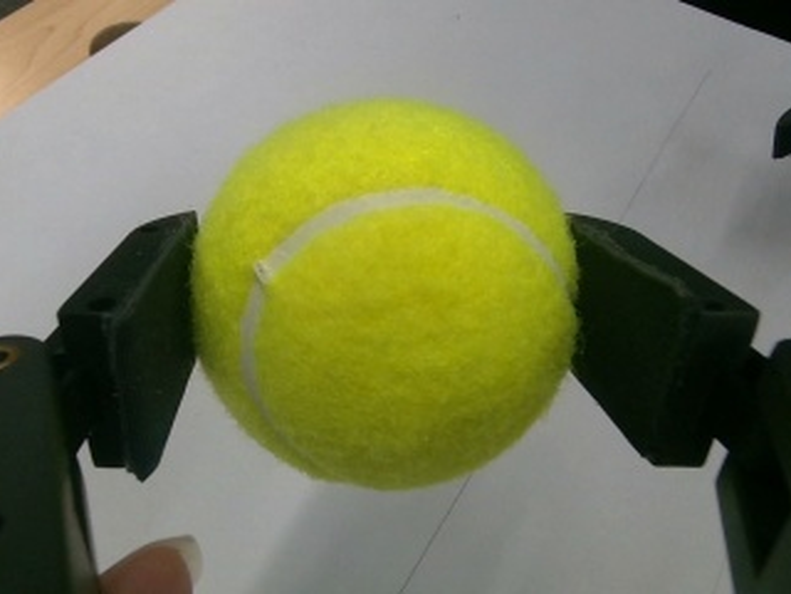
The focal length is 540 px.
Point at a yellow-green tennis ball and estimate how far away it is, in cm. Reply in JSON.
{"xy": [384, 278], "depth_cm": 7.9}
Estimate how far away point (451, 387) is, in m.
0.083
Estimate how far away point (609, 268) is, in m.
0.092
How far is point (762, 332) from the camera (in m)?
0.246
